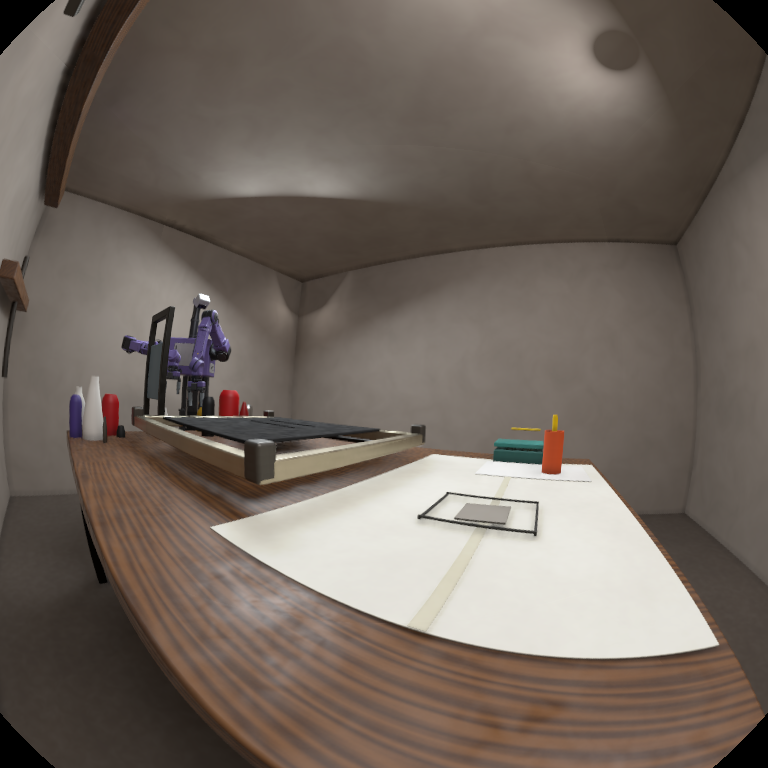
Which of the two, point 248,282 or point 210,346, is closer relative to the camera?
point 210,346

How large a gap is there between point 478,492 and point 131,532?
0.743m

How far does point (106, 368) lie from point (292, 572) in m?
2.818

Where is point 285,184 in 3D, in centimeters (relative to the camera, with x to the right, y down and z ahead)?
(-77.7, -157.3, 196.0)

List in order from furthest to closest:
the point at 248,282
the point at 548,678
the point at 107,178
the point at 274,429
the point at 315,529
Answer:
the point at 248,282
the point at 107,178
the point at 274,429
the point at 315,529
the point at 548,678

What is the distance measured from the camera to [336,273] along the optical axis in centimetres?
381.6

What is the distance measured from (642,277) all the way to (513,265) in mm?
1354

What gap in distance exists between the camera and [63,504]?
127.6cm

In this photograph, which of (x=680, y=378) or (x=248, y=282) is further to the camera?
(x=248, y=282)

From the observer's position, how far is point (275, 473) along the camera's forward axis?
0.531m

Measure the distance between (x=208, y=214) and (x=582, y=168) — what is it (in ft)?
10.319

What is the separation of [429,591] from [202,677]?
0.258m

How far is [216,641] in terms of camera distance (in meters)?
0.173

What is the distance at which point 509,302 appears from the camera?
2.714 m

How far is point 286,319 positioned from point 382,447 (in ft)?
11.237

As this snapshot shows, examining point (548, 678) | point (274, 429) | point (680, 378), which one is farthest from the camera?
point (680, 378)

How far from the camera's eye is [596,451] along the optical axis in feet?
7.282

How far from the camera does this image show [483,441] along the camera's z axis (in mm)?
2755

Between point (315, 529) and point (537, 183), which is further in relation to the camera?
point (537, 183)

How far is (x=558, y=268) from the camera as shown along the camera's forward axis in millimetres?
2477

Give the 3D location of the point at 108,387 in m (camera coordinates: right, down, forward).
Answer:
(-2.419, 0.031, 1.904)

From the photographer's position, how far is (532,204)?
2.000m

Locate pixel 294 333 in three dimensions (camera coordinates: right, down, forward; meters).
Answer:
(-1.228, -0.693, 4.022)
